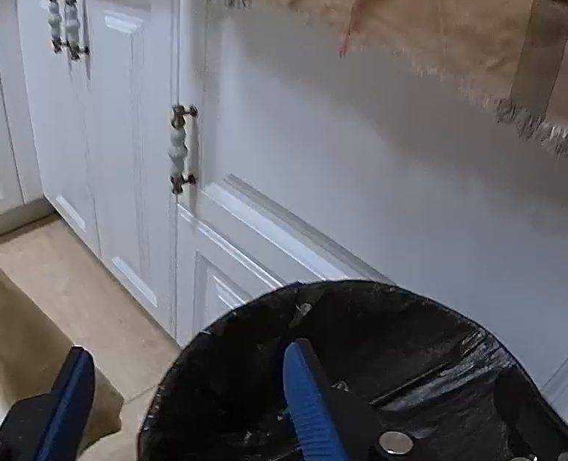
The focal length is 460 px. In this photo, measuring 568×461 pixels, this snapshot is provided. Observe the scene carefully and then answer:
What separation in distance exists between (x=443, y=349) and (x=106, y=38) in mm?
571

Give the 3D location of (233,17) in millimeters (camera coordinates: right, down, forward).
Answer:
(-42, -207, 406)

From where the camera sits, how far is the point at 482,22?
0.214 metres

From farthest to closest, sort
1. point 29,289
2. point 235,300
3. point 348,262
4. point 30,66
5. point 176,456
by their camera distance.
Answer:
point 29,289 > point 30,66 > point 235,300 > point 348,262 > point 176,456

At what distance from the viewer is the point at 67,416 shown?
8.2 cm

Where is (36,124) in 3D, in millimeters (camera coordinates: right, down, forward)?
(-561, -254, 915)

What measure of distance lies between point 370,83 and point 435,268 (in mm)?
157

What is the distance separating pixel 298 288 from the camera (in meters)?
0.322

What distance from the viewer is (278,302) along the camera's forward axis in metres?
0.315

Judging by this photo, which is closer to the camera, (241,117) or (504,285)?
(504,285)

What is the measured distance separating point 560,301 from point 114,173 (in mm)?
659

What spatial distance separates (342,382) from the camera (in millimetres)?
354

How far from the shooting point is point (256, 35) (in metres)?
0.398

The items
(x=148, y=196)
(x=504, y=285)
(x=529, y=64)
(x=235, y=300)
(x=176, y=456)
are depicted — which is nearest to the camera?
(x=529, y=64)

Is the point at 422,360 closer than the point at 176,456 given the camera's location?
No

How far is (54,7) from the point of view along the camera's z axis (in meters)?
0.591

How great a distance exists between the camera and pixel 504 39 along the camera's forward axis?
0.210 meters

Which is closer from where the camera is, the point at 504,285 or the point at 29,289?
the point at 504,285

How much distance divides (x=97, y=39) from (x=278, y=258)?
41.9cm

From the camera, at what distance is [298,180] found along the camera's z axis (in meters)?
0.439

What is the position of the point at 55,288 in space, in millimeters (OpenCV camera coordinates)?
(-531, 136, 957)

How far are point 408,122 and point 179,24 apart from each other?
28.6cm

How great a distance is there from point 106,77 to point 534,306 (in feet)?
2.007
